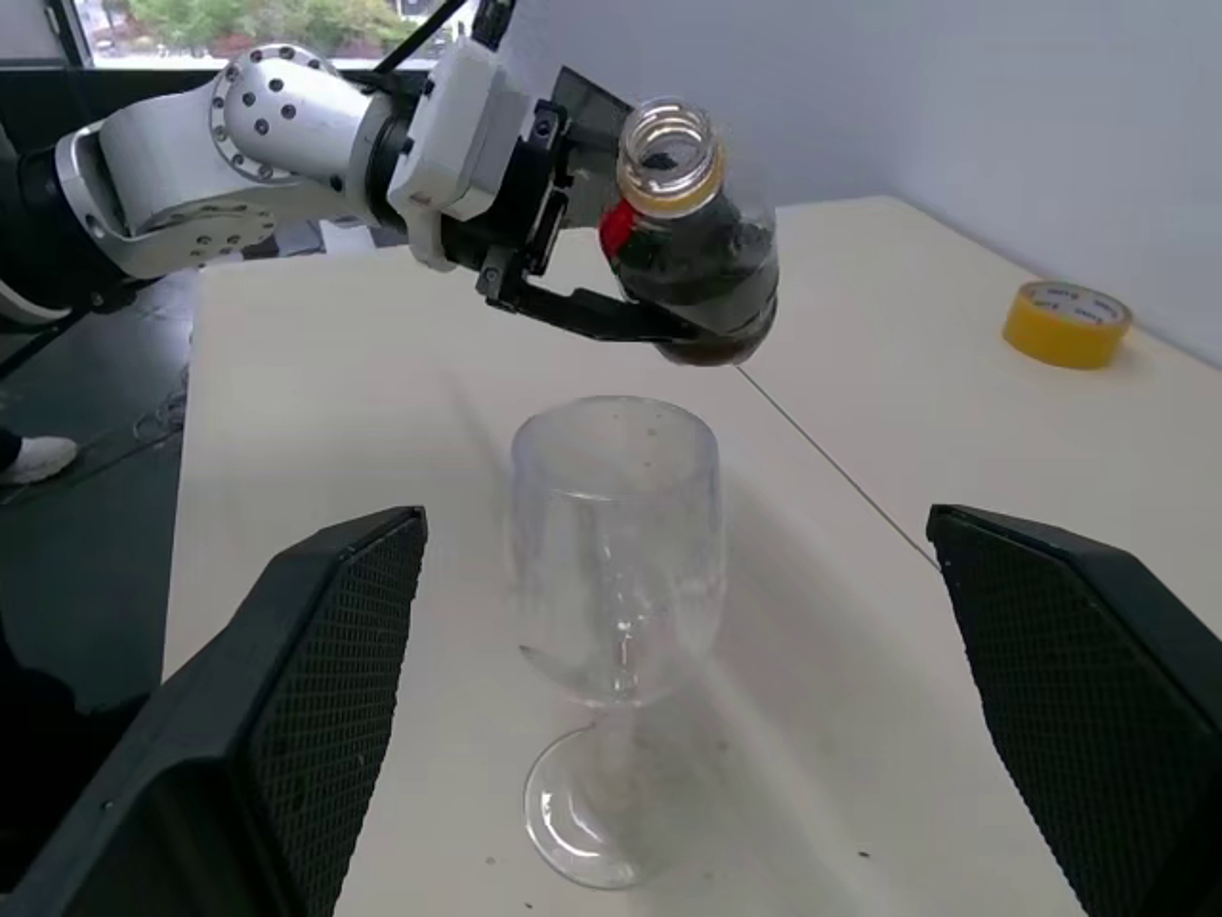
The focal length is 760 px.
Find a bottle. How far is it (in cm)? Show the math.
Position in the image: (690, 237)
Edges: (619, 279), (753, 193)
Span in pixels = sqrt((753 - 619)^2 + (279 - 193)^2) = 159 px
Real span: about 5.0 cm
Depth = focal length * real span / span in pixels = 760 * 5.0 / 159 = 23.9 cm
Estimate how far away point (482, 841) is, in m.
0.306
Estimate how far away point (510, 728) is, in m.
0.345
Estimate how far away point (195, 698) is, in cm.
6.1
